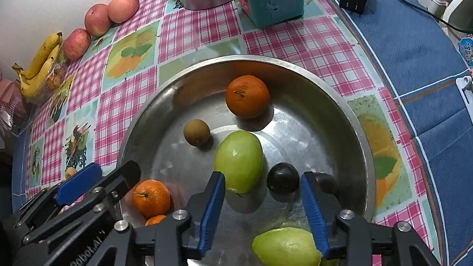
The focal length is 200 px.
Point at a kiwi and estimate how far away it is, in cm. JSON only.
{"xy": [197, 132], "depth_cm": 17.7}
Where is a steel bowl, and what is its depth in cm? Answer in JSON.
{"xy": [357, 129], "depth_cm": 14.4}
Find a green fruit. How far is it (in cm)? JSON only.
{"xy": [287, 251], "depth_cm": 11.9}
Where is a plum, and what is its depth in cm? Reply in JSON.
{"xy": [283, 177], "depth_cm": 15.1}
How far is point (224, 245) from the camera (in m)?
0.156
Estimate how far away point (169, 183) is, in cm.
18.2
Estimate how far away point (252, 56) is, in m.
0.180
